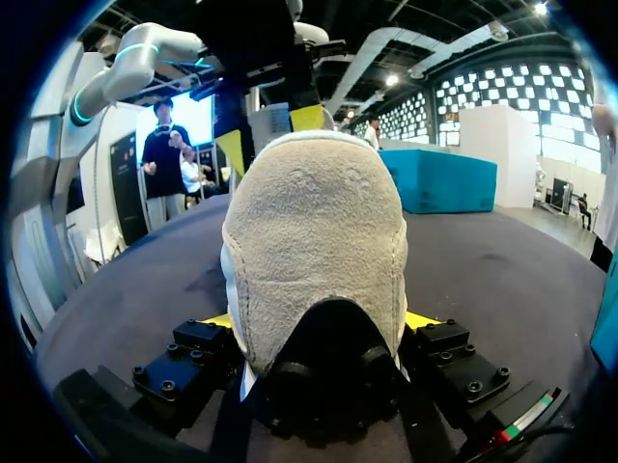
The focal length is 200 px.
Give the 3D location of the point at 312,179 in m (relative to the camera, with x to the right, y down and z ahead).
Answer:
(-0.003, -0.018, 0.062)

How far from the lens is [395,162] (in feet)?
1.457

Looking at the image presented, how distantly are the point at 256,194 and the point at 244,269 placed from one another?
25 millimetres

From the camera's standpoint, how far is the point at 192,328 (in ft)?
0.221

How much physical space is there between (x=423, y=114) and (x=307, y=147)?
7.058 metres

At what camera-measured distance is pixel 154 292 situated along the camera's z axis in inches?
6.63

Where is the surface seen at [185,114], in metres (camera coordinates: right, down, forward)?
(-1.383, -1.243, 1.429)

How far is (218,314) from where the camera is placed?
0.490 feet

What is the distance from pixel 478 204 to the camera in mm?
410

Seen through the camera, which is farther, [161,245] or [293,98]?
[161,245]

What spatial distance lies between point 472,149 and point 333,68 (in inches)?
175.73

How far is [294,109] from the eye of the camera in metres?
0.111

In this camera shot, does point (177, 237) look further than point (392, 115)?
No

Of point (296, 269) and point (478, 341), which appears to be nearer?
point (296, 269)

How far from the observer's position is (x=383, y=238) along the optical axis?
6.9 centimetres

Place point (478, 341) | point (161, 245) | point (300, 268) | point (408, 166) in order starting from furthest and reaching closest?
point (408, 166) > point (161, 245) > point (478, 341) > point (300, 268)

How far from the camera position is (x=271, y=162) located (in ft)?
0.208

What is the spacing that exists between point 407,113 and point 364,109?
151.8 centimetres

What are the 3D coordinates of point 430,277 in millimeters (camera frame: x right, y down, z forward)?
(113, 42, 189)

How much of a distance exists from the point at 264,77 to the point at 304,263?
0.152 meters

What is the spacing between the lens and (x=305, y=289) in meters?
0.062

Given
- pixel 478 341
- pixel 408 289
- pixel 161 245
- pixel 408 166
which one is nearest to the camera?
pixel 478 341

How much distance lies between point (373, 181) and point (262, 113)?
0.119 meters
